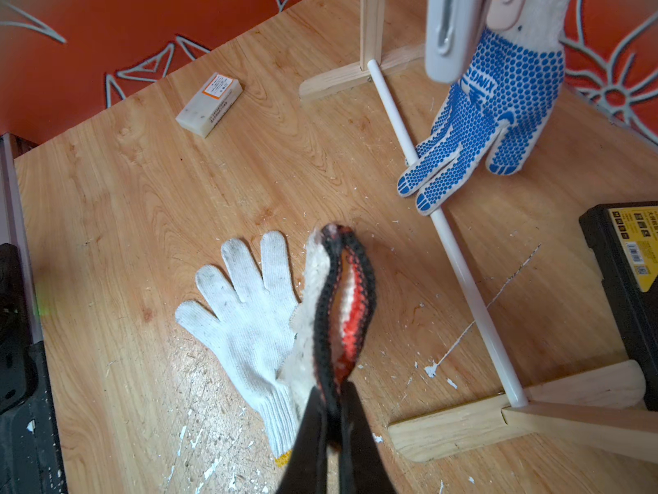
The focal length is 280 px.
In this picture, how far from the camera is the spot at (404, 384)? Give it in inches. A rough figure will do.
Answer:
10
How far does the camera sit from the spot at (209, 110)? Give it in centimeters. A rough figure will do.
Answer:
40
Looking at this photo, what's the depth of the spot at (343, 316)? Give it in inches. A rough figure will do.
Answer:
4
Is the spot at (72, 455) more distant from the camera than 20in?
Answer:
No
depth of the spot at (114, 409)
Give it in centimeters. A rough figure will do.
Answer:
29
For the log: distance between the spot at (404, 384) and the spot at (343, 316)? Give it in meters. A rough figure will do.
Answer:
0.21
